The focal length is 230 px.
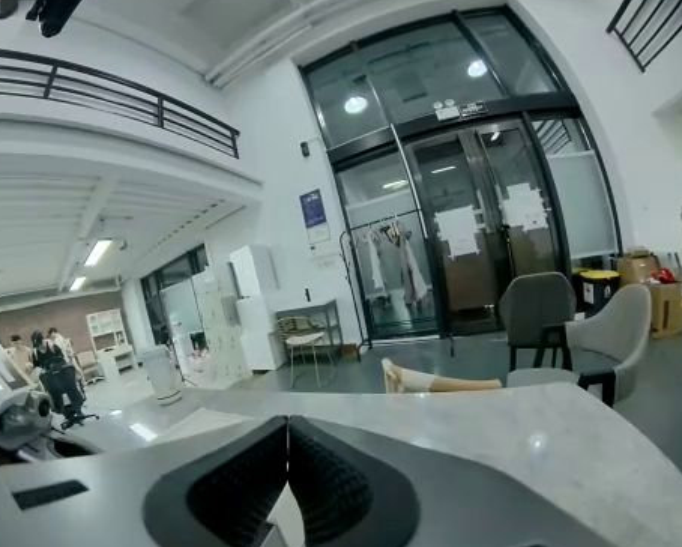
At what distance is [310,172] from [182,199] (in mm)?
1800

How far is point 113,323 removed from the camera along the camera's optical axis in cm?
352.1

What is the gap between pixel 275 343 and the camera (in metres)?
2.66

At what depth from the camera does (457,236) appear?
262.1 centimetres

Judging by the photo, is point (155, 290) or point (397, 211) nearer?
point (397, 211)

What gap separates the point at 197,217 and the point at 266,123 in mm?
1900

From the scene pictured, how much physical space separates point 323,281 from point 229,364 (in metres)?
1.90

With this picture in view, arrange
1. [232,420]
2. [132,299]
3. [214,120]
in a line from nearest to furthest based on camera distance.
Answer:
[232,420] → [214,120] → [132,299]

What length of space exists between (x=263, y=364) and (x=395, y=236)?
7.174ft

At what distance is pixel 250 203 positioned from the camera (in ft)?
10.02

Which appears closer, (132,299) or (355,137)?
(355,137)

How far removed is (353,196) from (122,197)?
9.531 ft

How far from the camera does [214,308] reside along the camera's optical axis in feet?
9.72

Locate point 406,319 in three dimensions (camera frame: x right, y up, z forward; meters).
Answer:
(0.838, -0.562, 2.866)

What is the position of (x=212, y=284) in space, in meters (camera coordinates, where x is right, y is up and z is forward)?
(-1.834, -0.124, 2.938)

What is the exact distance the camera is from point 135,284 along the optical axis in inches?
151.01

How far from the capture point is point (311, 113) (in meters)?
2.85

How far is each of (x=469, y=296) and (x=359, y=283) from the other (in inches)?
52.22

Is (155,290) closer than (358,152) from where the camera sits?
No

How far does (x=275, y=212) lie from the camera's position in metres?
3.00

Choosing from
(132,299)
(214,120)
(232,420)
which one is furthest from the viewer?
(132,299)

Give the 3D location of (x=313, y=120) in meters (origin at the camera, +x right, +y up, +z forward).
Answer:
(-0.293, 2.051, 2.828)

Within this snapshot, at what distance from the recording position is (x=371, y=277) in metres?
2.96
